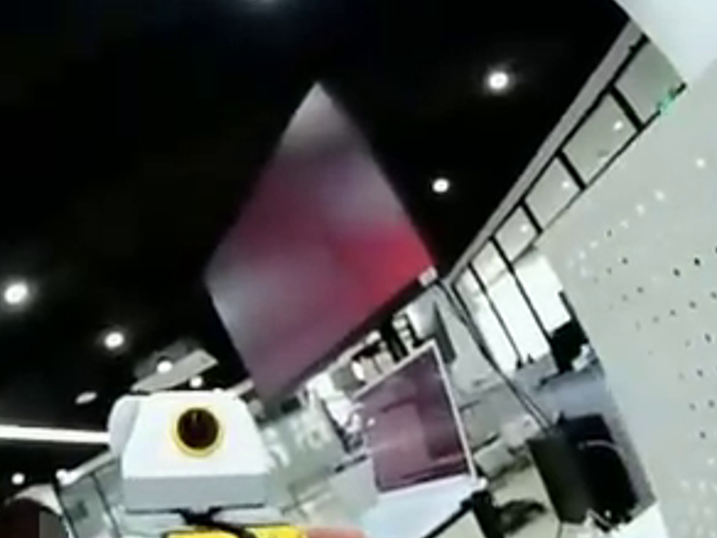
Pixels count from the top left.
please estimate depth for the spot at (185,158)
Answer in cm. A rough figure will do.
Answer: Close to 303 cm.
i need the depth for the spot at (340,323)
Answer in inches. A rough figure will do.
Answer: 33 in from the camera.
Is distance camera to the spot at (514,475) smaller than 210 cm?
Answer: no
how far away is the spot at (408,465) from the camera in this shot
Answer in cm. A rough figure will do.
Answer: Close to 92 cm.
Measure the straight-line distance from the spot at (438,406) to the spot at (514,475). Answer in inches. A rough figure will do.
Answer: Looks like 148 in.
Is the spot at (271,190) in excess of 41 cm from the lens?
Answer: yes
